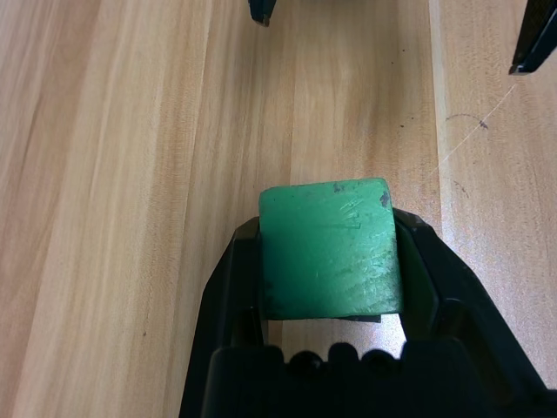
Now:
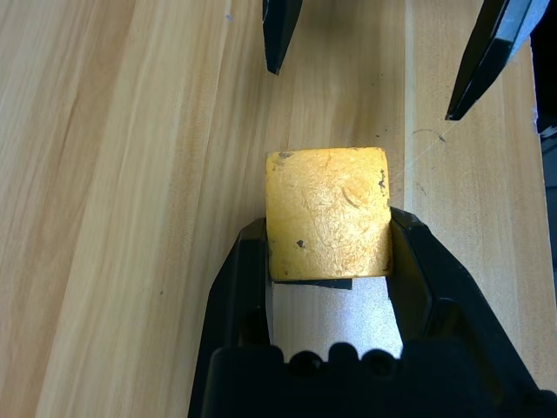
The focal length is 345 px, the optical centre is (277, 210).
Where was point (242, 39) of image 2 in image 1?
[230, 19]
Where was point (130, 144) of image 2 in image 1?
[103, 152]
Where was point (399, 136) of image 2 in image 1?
[430, 124]
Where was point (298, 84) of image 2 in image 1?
[301, 69]
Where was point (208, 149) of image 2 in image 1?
[195, 153]
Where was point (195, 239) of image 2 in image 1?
[183, 266]
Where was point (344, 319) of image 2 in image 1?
hidden
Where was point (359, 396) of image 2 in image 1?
on the gripper
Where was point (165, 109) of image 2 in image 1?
[142, 108]
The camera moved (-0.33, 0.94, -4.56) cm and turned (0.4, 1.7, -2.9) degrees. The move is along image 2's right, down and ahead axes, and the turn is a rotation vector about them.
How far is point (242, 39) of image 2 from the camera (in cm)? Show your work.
Same point in image 1: (230, 19)
Lens distortion: small
With the camera's turn undone = (230, 19) rotated by (-0.4, -1.7, 2.9) degrees = (229, 19)
Disparity in y = 19 - 39 = -20 px
Pixels from centre = 19 - 210 = -191 px
Depth = (focal length · move down - pixels from centre · move ahead) / disparity = (345 · 0.94 - (-191) · (-4.56)) / (-20) = (324.3 - 870.96) / (-20) = -546.66 / (-20) = 27.3 cm
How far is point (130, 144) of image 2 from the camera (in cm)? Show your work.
Same point in image 1: (103, 152)
Lens distortion: small
With the camera's turn undone = (103, 152) rotated by (-0.4, -1.7, 2.9) degrees = (93, 144)
Disparity in x = 93 - 130 = -37 px
Pixels from centre = 93 - 277 = -184 px
Depth = (focal length · move right - pixels from centre · move ahead) / disparity = (345 · (-0.33) - (-184) · (-4.56)) / (-37) = (-113.85 - 839.04) / (-37) = -952.89 / (-37) = 25.8 cm
